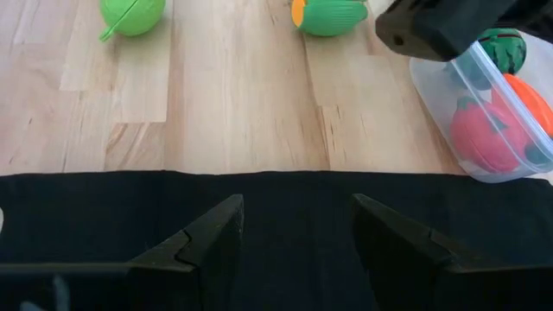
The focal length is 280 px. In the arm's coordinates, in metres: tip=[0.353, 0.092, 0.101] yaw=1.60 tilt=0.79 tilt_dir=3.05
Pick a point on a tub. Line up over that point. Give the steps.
Tub: pixel (485, 112)
Spot straight below the gripper: (273, 242)
Gap right in the picture ≈ 0.164 m
Gap up in the picture ≈ 0.096 m
Picture right, in the arm's axes = (cos(yaw), sin(yaw)) = (cos(1.60), sin(1.60)) = (-0.029, 1.000)
Picture up, in the arm's axes = (-sin(yaw), cos(yaw)) = (-1.000, -0.029)
Move = gap right * picture right + gap up * picture up = 0.164 * (-0.029, 1.000) + 0.096 * (-1.000, -0.029) = (-0.101, 0.161) m
Target = tip + move = (0.353, 0.092) + (-0.101, 0.161) = (0.252, 0.253) m
Distance to move = sqrt((-0.101)^2 + 0.161^2) = 0.190 m
Lined up before the move (within 0.02 m)? 0.190 >= 0.02, so no
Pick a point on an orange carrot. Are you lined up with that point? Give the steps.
Orange carrot: pixel (531, 94)
Spot straight below the gripper: (273, 242)
Gap right in the picture ≈ 0.215 m
Gap up in the picture ≈ 0.117 m
Picture right, in the arm's axes = (cos(yaw), sin(yaw)) = (cos(1.60), sin(1.60)) = (-0.029, 1.000)
Picture up, in the arm's axes = (-sin(yaw), cos(yaw)) = (-1.000, -0.029)
Move = gap right * picture right + gap up * picture up = 0.215 * (-0.029, 1.000) + 0.117 * (-1.000, -0.029) = (-0.123, 0.212) m
Target = tip + move = (0.353, 0.092) + (-0.123, 0.212) = (0.230, 0.304) m
Distance to move = sqrt((-0.123)^2 + 0.212^2) = 0.245 m
Lined up (within 0.02 m)? 0.245 >= 0.02, so no
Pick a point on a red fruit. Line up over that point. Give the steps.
Red fruit: pixel (482, 134)
Spot straight below the gripper: (273, 242)
Gap right in the picture ≈ 0.171 m
Gap up in the picture ≈ 0.084 m
Picture right, in the arm's axes = (cos(yaw), sin(yaw)) = (cos(1.60), sin(1.60)) = (-0.029, 1.000)
Picture up, in the arm's axes = (-sin(yaw), cos(yaw)) = (-1.000, -0.029)
Move = gap right * picture right + gap up * picture up = 0.171 * (-0.029, 1.000) + 0.084 * (-1.000, -0.029) = (-0.089, 0.169) m
Target = tip + move = (0.353, 0.092) + (-0.089, 0.169) = (0.264, 0.261) m
Distance to move = sqrt((-0.089)^2 + 0.169^2) = 0.191 m
Lined up before the move (within 0.02 m)? 0.191 >= 0.02, so no
